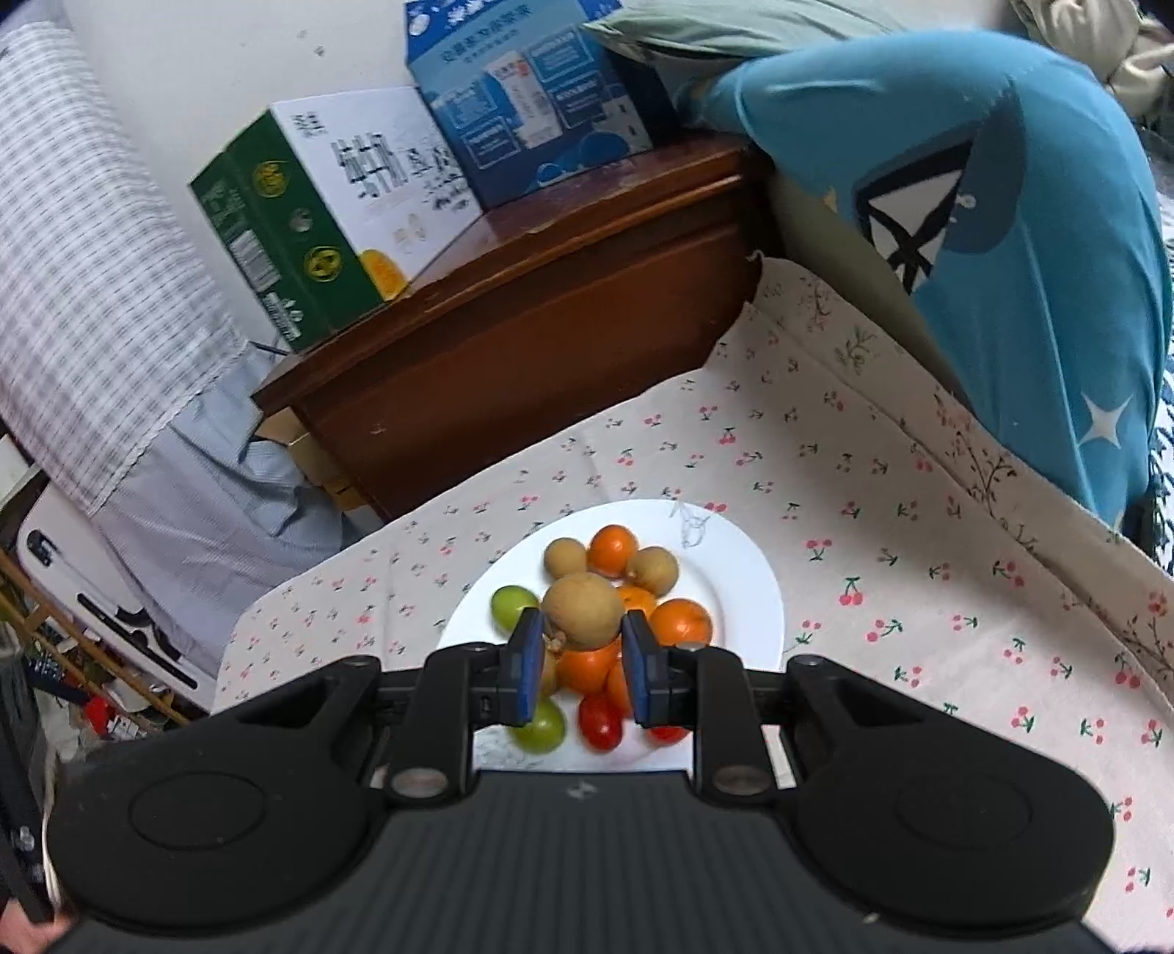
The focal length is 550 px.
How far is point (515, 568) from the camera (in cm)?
35.1
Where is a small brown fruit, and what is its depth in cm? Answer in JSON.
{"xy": [582, 611], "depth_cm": 14.5}
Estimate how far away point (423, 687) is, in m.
0.080
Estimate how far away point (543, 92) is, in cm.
47.0
